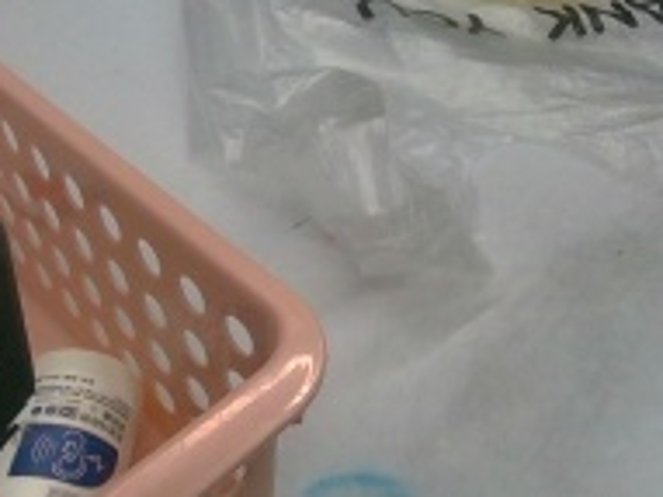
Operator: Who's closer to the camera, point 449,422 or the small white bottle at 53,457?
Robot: Going with the small white bottle at 53,457.
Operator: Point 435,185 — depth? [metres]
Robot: 0.297 metres, roughly.
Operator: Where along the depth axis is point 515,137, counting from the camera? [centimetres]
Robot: 32.2 centimetres or so.
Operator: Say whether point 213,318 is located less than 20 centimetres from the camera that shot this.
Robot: Yes
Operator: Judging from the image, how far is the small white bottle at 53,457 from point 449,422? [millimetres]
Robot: Roughly 108 millimetres.
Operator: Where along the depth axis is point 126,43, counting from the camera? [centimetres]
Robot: Close to 37.0 centimetres.
